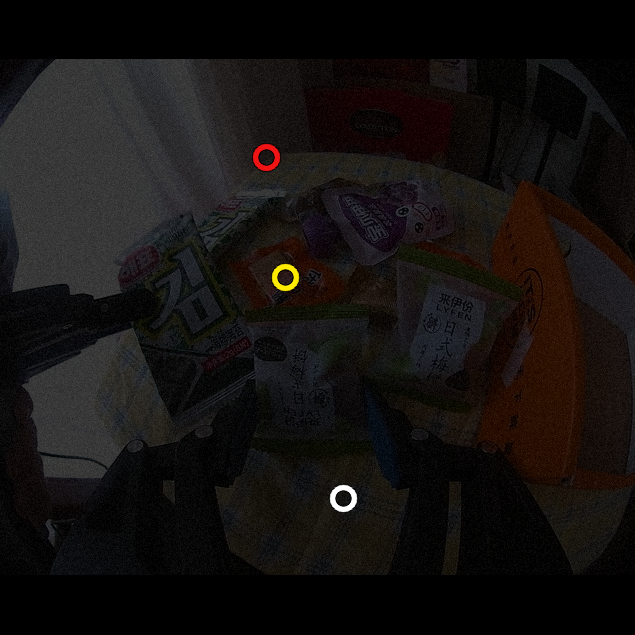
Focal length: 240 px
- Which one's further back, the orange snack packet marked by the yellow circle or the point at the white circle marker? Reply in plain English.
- Of the orange snack packet marked by the yellow circle and the point at the white circle marker, the one farther from the camera is the orange snack packet marked by the yellow circle.
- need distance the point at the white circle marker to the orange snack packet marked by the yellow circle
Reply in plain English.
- Between the point at the white circle marker and the orange snack packet marked by the yellow circle, the distance is 13.8 cm.
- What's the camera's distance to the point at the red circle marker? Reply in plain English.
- The distance from the camera to the point at the red circle marker is 31.1 cm.
